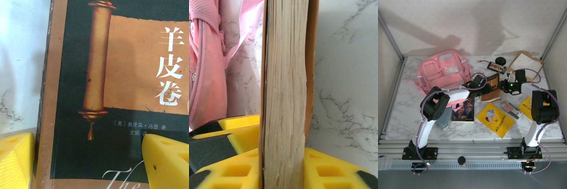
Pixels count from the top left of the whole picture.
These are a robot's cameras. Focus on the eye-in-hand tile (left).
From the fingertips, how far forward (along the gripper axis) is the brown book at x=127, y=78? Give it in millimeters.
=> 18 mm in the pointing direction.
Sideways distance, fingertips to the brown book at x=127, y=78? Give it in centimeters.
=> Should be 2.3 cm to the right.
